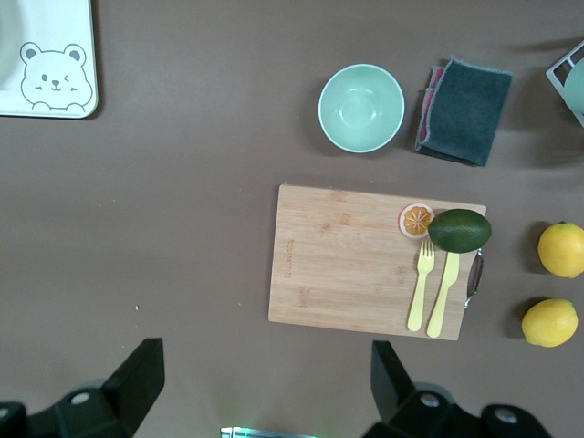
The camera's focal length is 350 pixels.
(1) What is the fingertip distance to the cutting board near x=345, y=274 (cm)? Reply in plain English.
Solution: Something like 43.4 cm.
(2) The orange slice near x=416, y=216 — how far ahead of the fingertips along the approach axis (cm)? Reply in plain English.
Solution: Something like 39.5 cm.
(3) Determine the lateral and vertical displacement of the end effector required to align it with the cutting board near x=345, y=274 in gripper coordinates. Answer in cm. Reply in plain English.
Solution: Go 9.9 cm right and 7.8 cm down.
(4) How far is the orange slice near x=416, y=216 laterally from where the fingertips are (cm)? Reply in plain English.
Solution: 20.7 cm right or so.
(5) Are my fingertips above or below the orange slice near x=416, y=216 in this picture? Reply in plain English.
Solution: The fingertips appear below the orange slice near x=416, y=216 in the picture.
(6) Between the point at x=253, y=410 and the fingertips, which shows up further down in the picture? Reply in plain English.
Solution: In the picture, the point at x=253, y=410 appears further down.
